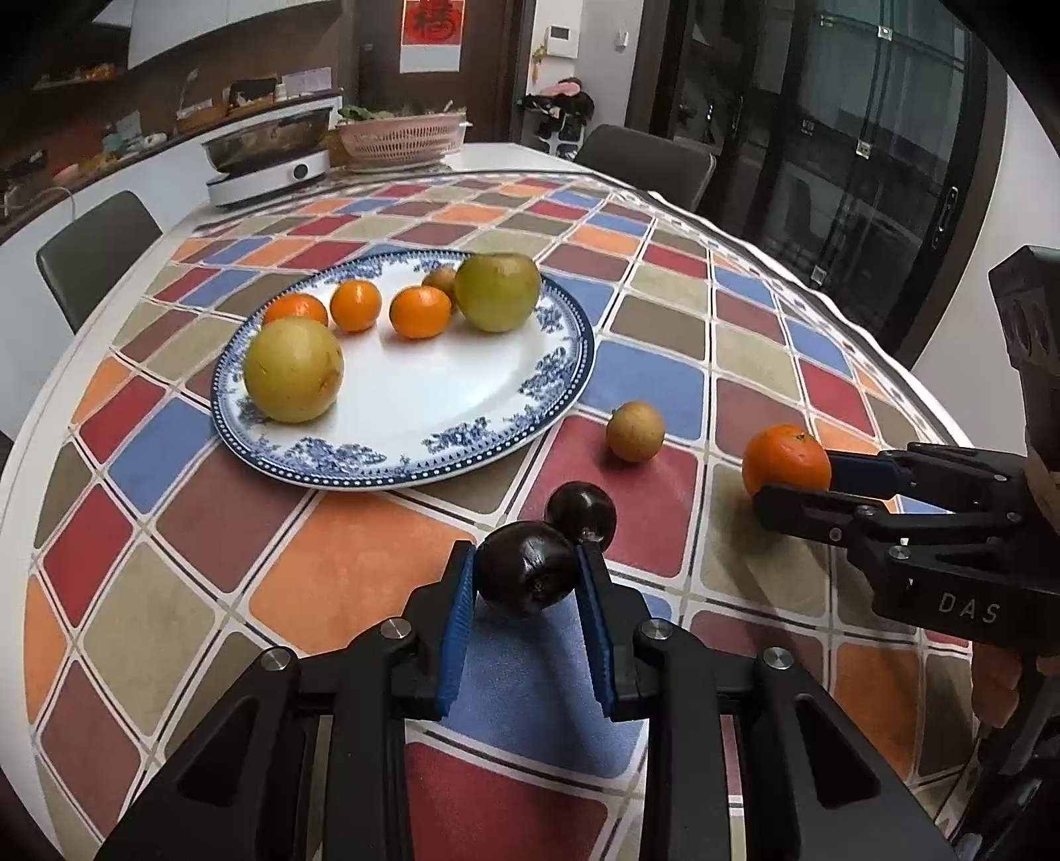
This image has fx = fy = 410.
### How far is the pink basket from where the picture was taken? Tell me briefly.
The depth is 19.7 inches.

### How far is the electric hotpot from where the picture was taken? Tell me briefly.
The depth is 17.8 inches.

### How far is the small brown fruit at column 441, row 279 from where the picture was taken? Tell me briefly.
The depth is 9.0 inches.

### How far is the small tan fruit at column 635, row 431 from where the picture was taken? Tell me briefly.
The depth is 6.4 inches.

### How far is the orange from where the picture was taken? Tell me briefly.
The depth is 5.3 inches.

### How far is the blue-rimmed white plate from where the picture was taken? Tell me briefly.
The depth is 7.6 inches.

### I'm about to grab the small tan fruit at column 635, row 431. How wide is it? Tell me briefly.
It's about 1.0 inches across.

